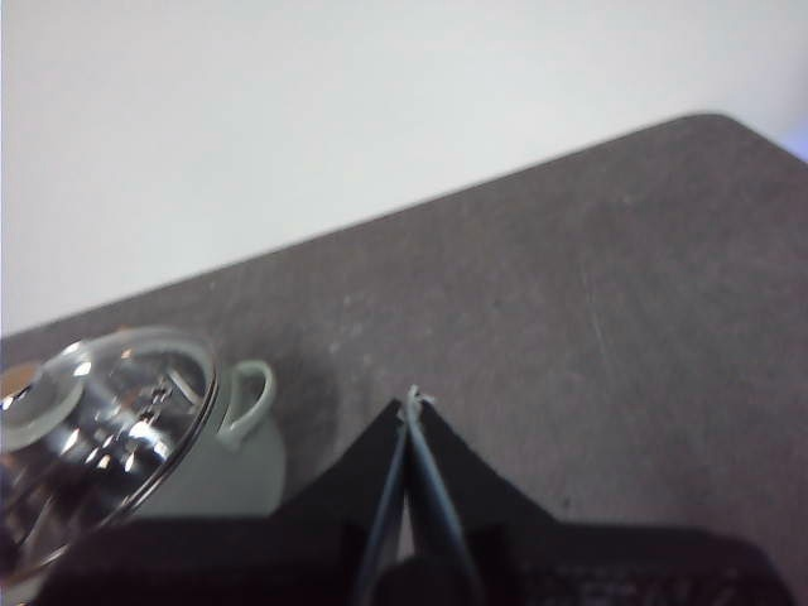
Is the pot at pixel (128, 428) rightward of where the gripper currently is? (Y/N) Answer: N.
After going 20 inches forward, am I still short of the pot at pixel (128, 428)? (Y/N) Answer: N.
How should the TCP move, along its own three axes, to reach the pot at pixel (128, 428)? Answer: 9.5 inches to the left, then 8.0 inches down, then 12.1 inches forward.
